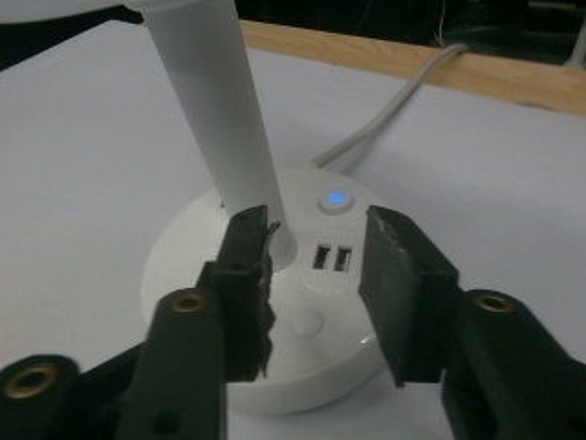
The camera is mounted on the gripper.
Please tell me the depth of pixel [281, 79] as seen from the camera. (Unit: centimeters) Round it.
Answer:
34
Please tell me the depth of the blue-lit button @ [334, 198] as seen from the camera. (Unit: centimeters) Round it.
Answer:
18
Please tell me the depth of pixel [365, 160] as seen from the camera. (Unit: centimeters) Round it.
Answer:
25
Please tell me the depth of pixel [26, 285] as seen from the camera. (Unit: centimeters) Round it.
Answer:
22
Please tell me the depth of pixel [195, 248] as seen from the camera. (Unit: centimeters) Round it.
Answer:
18
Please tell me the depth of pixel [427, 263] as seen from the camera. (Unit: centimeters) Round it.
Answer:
7
